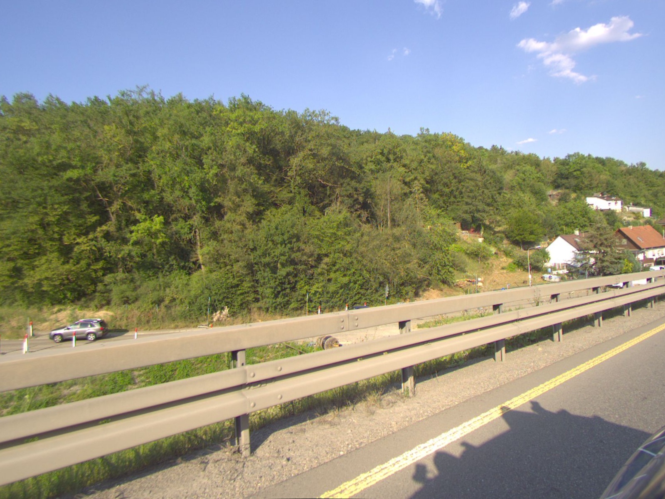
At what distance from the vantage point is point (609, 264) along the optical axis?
7047 cm

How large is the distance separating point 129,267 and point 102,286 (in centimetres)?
773

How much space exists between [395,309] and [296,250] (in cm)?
1423

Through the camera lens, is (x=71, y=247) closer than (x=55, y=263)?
No

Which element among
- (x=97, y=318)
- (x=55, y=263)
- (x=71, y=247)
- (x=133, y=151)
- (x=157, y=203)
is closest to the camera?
(x=97, y=318)

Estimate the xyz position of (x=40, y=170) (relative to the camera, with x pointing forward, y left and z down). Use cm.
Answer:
(4374, 3162, -827)

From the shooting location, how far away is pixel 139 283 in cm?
4584

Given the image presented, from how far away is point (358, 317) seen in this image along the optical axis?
45.4m

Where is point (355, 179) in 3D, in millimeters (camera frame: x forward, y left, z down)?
(62762, -3485, -10260)

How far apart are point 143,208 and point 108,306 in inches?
431

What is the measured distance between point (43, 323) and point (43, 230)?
9.24 m

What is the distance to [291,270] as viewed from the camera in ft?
148

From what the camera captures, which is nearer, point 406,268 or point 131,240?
point 131,240

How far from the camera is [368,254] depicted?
1900 inches

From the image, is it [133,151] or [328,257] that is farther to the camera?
[133,151]

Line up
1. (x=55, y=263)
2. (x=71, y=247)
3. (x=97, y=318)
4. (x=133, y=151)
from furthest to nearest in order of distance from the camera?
(x=133, y=151) > (x=71, y=247) > (x=55, y=263) > (x=97, y=318)

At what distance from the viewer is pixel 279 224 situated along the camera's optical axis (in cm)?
4498

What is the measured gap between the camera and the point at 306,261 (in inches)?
1844

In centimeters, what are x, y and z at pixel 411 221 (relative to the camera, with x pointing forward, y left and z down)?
(6055, -1151, -397)

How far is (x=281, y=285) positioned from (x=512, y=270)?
167 feet

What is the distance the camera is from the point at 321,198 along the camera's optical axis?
68.9 meters

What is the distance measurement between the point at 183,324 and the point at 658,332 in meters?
40.9

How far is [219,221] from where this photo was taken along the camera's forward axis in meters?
45.5
